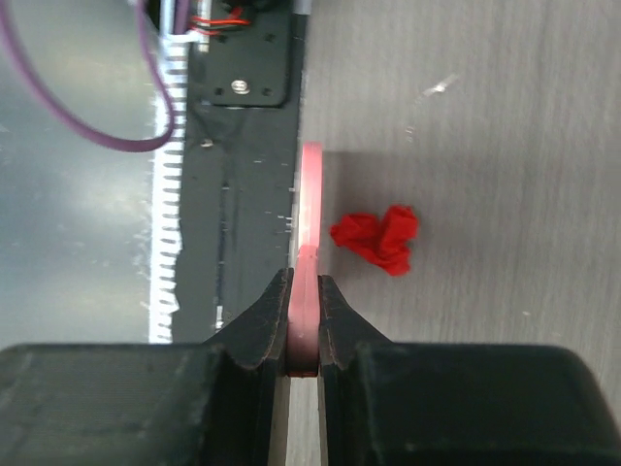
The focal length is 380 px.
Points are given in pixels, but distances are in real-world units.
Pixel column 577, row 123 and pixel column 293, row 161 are 19.4 centimetres apart.
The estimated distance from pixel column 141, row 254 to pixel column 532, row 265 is 31.3 centimetres.
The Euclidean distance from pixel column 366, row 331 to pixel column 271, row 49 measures 26.0 centimetres.
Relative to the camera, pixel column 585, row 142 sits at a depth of 24.2 centimetres.
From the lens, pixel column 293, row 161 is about 29.5 centimetres away.
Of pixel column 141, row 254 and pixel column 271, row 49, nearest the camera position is pixel column 271, row 49.
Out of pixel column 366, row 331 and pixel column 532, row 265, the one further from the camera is pixel column 532, row 265.
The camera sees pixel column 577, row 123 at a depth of 24.3 centimetres.
